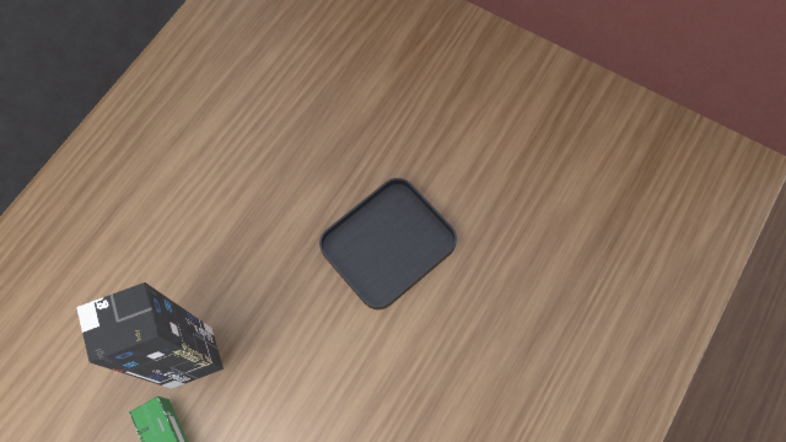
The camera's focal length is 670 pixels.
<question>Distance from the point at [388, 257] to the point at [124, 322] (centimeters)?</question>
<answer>27.5 cm</answer>
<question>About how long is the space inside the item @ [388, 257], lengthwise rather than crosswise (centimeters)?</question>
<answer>11.2 cm</answer>
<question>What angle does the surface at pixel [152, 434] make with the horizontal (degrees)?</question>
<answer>0 degrees</answer>
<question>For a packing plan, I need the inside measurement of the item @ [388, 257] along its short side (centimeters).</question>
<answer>9.6 cm</answer>
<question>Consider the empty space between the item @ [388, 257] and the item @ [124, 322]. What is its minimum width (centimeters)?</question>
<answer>13.1 cm</answer>
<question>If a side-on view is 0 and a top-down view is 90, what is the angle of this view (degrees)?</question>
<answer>70 degrees</answer>
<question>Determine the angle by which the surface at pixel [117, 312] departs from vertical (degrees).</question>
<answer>90 degrees</answer>
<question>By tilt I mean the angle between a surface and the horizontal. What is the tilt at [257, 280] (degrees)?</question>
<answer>0 degrees</answer>
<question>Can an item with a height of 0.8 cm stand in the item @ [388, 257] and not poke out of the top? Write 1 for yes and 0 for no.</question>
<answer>1</answer>
